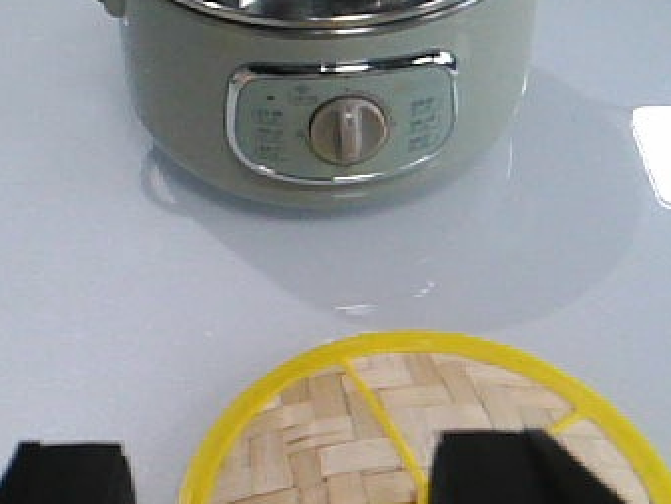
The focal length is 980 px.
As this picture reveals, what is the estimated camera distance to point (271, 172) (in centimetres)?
52.0

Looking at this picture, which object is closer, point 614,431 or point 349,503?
point 349,503

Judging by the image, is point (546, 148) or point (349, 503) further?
point (546, 148)

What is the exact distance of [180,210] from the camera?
58.2cm

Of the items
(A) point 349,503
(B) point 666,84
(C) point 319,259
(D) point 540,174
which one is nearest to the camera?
(A) point 349,503

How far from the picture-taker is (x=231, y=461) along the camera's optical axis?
17.53 inches

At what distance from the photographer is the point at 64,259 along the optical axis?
55.3cm

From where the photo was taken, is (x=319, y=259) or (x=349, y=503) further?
(x=319, y=259)

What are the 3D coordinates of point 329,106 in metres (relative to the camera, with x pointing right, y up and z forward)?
(-0.003, 0.073, 0.490)

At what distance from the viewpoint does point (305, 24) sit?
465 millimetres

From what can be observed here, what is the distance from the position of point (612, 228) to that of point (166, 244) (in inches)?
10.13

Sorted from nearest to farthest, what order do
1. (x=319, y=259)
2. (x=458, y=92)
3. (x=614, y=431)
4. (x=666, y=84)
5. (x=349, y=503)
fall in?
(x=349, y=503), (x=614, y=431), (x=458, y=92), (x=319, y=259), (x=666, y=84)

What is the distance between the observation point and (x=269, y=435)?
452mm

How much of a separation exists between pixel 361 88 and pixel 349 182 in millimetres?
60

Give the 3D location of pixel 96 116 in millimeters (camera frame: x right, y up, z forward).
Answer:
(-158, 90, 640)

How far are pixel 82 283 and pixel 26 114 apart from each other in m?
0.159

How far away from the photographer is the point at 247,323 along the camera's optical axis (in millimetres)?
526

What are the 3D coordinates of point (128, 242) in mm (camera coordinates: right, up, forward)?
(-121, 6, 564)

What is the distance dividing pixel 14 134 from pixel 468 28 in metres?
0.306

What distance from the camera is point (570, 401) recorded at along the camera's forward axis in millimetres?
473

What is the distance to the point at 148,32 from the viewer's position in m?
0.508

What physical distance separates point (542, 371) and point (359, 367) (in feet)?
0.292

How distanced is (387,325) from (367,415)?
0.086 metres
